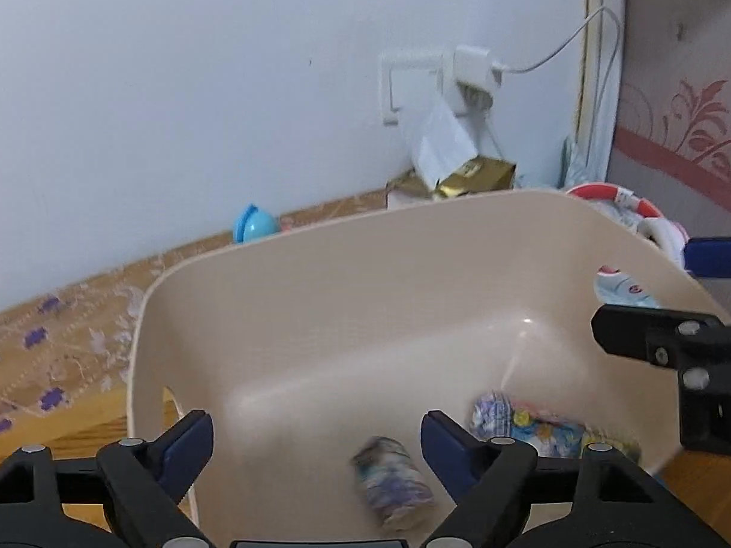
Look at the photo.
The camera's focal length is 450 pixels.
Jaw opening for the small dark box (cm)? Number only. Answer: 3.6
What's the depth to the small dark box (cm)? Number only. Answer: 24.0
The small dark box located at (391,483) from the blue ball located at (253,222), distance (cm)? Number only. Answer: 26.5
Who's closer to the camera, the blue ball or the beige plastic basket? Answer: beige plastic basket
